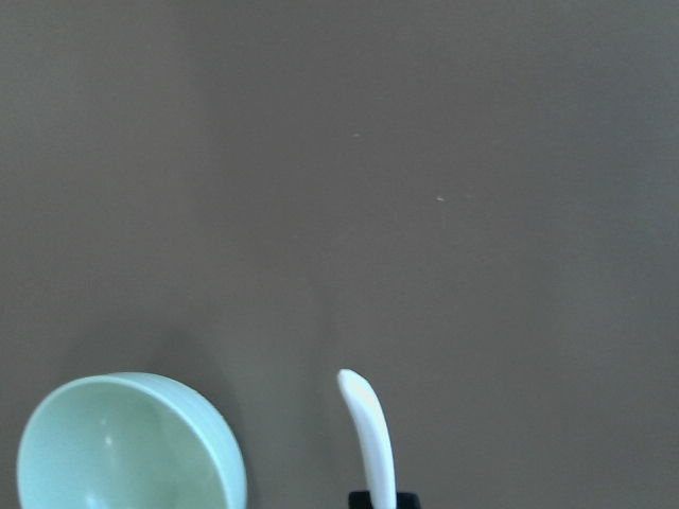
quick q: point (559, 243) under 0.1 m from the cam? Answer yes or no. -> No.
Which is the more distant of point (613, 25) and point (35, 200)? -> Point (35, 200).
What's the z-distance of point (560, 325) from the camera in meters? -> Approximately 0.243 m.
